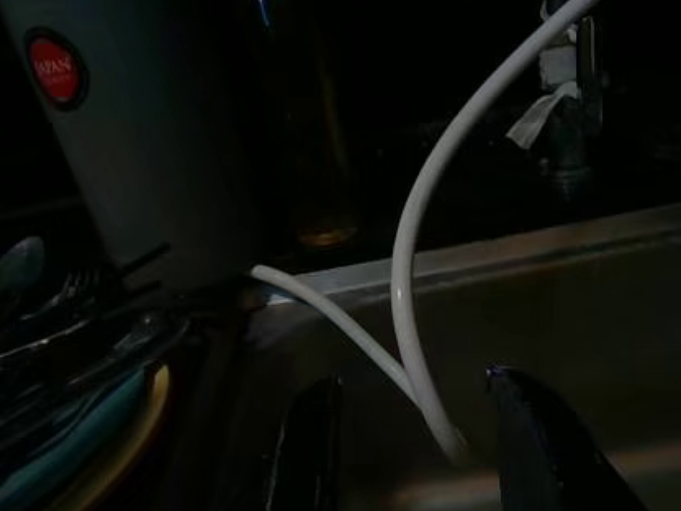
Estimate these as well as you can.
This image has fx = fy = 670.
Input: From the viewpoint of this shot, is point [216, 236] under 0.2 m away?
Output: No.
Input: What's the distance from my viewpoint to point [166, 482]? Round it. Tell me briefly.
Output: It's about 0.29 m away.
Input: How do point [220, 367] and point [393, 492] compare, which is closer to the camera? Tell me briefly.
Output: Closer: point [220, 367]
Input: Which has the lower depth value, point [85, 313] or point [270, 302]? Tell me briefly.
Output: Closer: point [85, 313]
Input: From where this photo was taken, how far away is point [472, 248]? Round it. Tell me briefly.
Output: Around 0.48 m.
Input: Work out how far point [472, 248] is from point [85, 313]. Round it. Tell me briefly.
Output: Best guess: 0.27 m.
